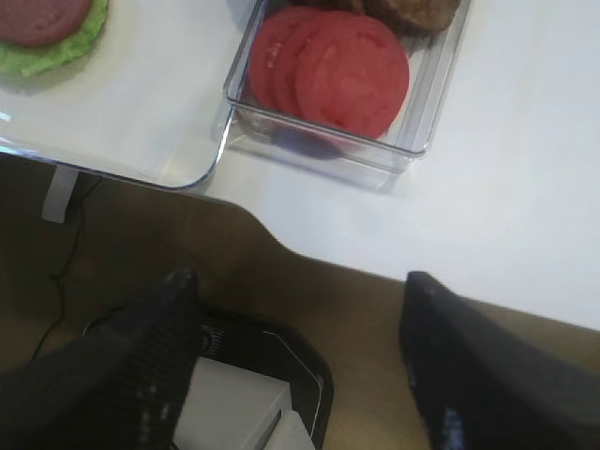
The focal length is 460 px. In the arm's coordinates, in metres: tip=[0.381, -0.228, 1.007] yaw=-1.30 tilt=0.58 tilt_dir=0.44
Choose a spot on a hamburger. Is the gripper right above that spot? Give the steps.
Hamburger: at (44, 33)
Going straight down, the gripper lands at: (345, 301)
Offset right in the image ≈ -0.197 m
Offset up in the image ≈ 0.184 m
Image right, in the arm's axes = (cos(yaw), sin(yaw)) = (cos(-1.30), sin(-1.30)) = (0.267, -0.964)
Image up, in the arm's axes = (-sin(yaw), cos(yaw)) = (0.964, 0.267)
Move = offset right × image right + offset up × image up = -0.197 × (0.267, -0.964) + 0.184 × (0.964, 0.267) = (0.125, 0.239) m
Goal = tip + move = (0.381, -0.228) + (0.125, 0.239) = (0.506, 0.011) m
Length of the move = √(0.125² + 0.239²) = 0.270 m
Lined up (within 0.02 m)? 0.270 ≥ 0.02, so no
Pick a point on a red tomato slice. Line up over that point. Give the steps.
Red tomato slice: at (352, 74)
Going straight down, the gripper lands at: (345, 301)
Offset right in the image ≈ 0.017 m
Offset up in the image ≈ 0.140 m
Image right, in the arm's axes = (cos(yaw), sin(yaw)) = (cos(-1.30), sin(-1.30)) = (0.267, -0.964)
Image up, in the arm's axes = (-sin(yaw), cos(yaw)) = (0.964, 0.267)
Move = offset right × image right + offset up × image up = 0.017 × (0.267, -0.964) + 0.140 × (0.964, 0.267) = (0.139, 0.021) m
Goal = tip + move = (0.381, -0.228) + (0.139, 0.021) = (0.520, -0.207) m
Length of the move = √(0.139² + 0.021²) = 0.141 m
Already lined up (within 0.02 m)? 0.141 ≥ 0.02, so no
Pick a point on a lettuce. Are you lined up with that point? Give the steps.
Lettuce: at (20, 61)
Going straight down, the gripper lands at: (345, 301)
Offset right in the image ≈ -0.215 m
Offset up in the image ≈ 0.165 m
Image right, in the arm's axes = (cos(yaw), sin(yaw)) = (cos(-1.30), sin(-1.30)) = (0.267, -0.964)
Image up, in the arm's axes = (-sin(yaw), cos(yaw)) = (0.964, 0.267)
Move = offset right × image right + offset up × image up = -0.215 × (0.267, -0.964) + 0.165 × (0.964, 0.267) = (0.102, 0.251) m
Goal = tip + move = (0.381, -0.228) + (0.102, 0.251) = (0.483, 0.023) m
Length of the move = √(0.102² + 0.251²) = 0.271 m
Lined up (within 0.02 m)? 0.271 ≥ 0.02, so no
